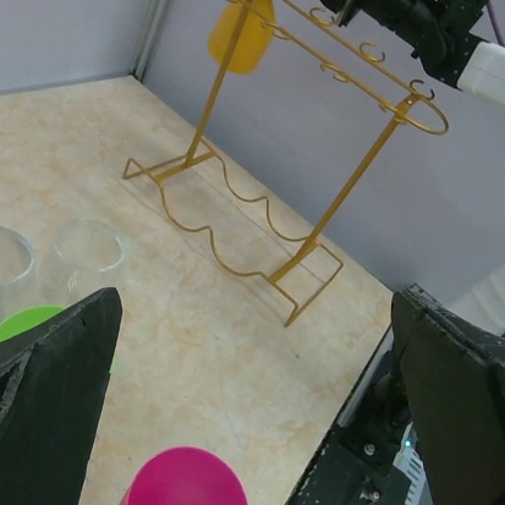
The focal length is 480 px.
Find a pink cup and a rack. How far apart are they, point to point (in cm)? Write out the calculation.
Pink cup: at (186, 489), depth ~ 34.6 cm
Rack: at (171, 170), depth ~ 81.4 cm
Difference across the image ~ 31.3 cm
Depth difference = 81.4 - 34.6 = 46.8 cm
Straight-line distance = sqrt(difference across the image**2 + depth difference**2) = sqrt(31.3**2 + 46.8**2) = 56.3 cm
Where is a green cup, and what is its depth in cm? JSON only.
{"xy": [17, 320], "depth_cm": 33.7}
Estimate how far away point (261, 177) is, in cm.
99.7
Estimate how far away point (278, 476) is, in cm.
52.0
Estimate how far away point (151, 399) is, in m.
0.517
